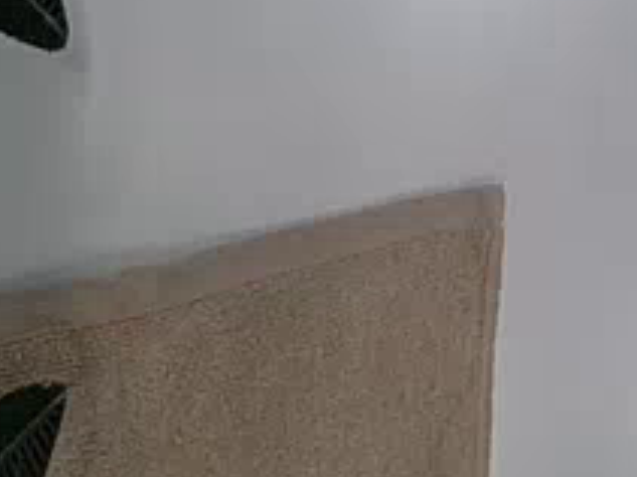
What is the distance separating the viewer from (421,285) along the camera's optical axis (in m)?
0.285

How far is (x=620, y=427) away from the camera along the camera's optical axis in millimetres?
399

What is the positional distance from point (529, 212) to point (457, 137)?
0.202 ft

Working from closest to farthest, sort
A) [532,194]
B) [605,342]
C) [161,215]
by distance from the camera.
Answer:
[161,215] → [532,194] → [605,342]

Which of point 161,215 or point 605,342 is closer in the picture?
point 161,215

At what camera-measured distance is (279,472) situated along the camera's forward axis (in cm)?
27.8

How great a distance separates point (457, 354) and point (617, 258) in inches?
4.41

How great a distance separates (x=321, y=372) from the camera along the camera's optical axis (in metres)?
0.272

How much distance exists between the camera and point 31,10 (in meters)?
0.161

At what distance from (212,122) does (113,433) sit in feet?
0.378

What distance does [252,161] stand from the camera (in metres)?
0.231

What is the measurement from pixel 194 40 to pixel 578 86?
0.182 m

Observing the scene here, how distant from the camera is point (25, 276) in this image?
0.673 feet

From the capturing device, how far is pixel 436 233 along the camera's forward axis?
281 millimetres

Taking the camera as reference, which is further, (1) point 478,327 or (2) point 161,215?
(1) point 478,327

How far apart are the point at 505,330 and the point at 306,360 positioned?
4.40 inches

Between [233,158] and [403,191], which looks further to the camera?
[403,191]

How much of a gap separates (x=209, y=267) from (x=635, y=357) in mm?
277

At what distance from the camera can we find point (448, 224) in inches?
11.12

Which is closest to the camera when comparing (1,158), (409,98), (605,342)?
(1,158)

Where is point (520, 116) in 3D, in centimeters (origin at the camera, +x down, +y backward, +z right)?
(-5.4, -28.6, 8.9)

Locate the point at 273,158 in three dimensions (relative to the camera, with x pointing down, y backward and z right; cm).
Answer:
(-2.9, -23.4, -1.6)

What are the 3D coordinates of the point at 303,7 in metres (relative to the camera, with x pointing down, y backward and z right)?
(-0.080, -0.223, -0.005)
